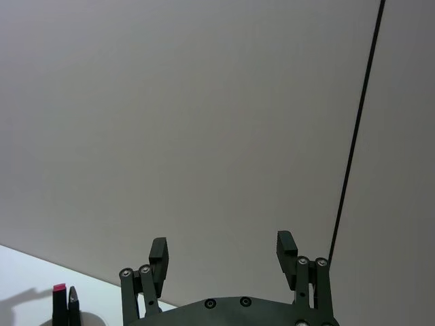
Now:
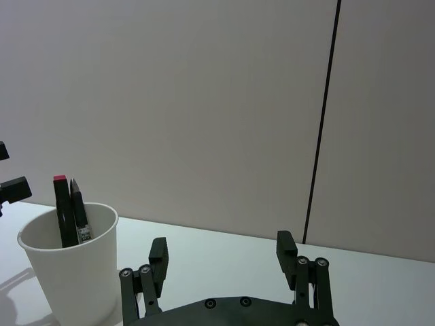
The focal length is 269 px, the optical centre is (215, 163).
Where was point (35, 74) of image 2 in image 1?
[58, 150]
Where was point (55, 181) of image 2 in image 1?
[53, 292]
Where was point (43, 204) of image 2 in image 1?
[57, 262]
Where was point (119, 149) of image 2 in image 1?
[129, 228]
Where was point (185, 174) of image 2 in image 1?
[191, 263]
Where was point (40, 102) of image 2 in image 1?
[61, 174]
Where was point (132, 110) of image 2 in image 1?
[144, 196]
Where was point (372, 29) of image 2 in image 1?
[396, 162]
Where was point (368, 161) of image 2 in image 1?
[387, 291]
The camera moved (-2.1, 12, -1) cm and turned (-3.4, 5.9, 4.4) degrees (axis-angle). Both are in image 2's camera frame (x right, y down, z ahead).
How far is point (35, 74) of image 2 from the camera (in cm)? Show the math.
Same point in image 1: (58, 150)
Lens distortion: small
Without the rotation = (58, 150) rotated by (3.4, -5.9, -4.4) degrees = (16, 147)
Parallax in y = 147 - 74 = 73 px
Pixels from centre = 147 - 163 = -16 px
Depth = (focal length · move down - pixels from centre · move ahead) / parallax = (269 · 12 - (-16) · (-1)) / 73 = (3228 - 16) / 73 = 3212 / 73 = 44.0 cm
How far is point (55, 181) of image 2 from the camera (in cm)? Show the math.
Same point in image 1: (53, 292)
Lens distortion: small
Without the rotation = (53, 292) rotated by (3.4, -5.9, -4.4) degrees = (29, 294)
Parallax in y = 294 - 181 = 113 px
Pixels from centre = 294 - 163 = 131 px
Depth = (focal length · move down - pixels from centre · move ahead) / parallax = (269 · 12 - 131 · (-1)) / 113 = (3228 - (-131)) / 113 = 3359 / 113 = 29.7 cm
